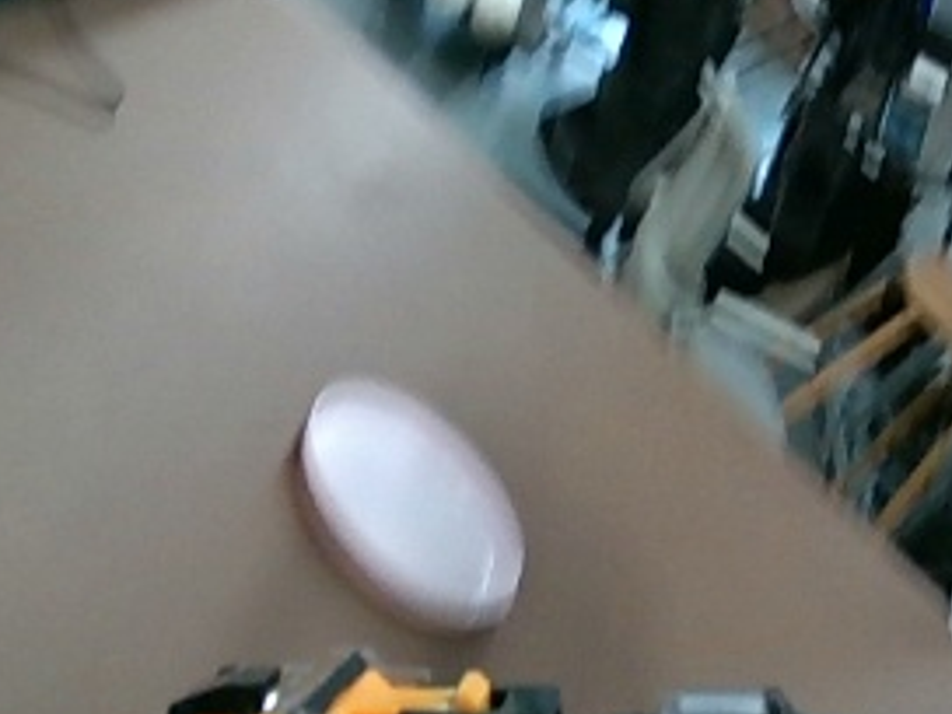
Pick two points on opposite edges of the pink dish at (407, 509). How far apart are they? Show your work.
Real size ≈ 19.3 cm
Opposite edges: (312, 411), (510, 609)
Size in the image = √((510 − 312)² + (609 − 411)²) = 280 px
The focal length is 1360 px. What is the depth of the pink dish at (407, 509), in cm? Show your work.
Distance from the camera = focal length × real size / size in the image = 1360 × 19.3 / 280 = 93.7 cm
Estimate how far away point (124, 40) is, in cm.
115.6
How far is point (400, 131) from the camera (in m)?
1.505
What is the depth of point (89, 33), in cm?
112.2
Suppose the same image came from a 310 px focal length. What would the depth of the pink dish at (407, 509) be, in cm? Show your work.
Distance from the camera = focal length × real size / size in the image = 310 × 19.3 / 280 = 21.4 cm
